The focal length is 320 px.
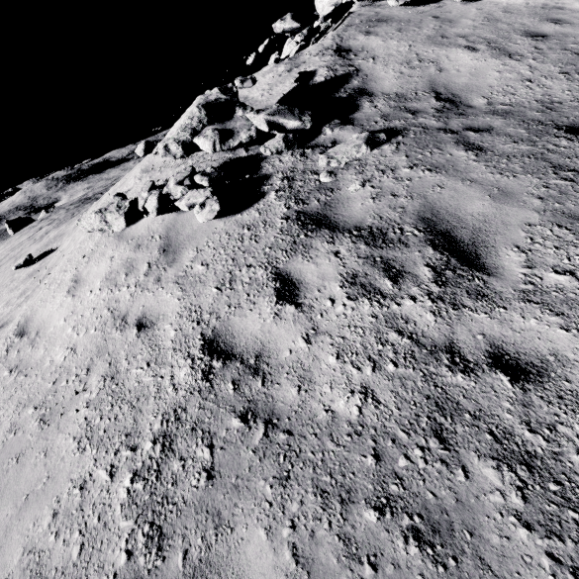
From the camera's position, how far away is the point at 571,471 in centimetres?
201

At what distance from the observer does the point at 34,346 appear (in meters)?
4.99

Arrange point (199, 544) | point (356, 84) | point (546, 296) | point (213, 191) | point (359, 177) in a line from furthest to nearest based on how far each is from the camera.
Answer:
point (356, 84) → point (213, 191) → point (359, 177) → point (546, 296) → point (199, 544)

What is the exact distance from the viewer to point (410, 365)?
9.10ft

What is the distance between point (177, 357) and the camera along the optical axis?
12.0 feet

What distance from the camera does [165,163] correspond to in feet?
24.5

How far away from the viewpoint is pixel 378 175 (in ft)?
15.3

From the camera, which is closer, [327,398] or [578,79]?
[327,398]

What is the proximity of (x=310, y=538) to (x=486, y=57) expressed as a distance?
870 cm

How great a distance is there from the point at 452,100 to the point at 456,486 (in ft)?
21.2

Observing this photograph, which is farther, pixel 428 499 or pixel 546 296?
pixel 546 296

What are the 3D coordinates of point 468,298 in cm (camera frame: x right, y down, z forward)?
(173, 9, 300)

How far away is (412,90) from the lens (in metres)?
6.38

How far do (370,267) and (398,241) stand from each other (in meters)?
0.49

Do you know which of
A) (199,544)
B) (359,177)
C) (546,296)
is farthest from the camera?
(359,177)

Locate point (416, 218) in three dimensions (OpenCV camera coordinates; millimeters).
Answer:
(1580, -887, 3886)

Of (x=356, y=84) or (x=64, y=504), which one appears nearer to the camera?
(x=64, y=504)

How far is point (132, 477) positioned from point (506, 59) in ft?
30.0

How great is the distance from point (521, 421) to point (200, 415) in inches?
106

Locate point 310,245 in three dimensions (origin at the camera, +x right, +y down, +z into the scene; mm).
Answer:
(279, -575, 4164)

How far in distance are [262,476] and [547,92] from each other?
7.36 m

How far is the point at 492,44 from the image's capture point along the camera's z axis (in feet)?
22.3

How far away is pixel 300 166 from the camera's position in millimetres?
5528
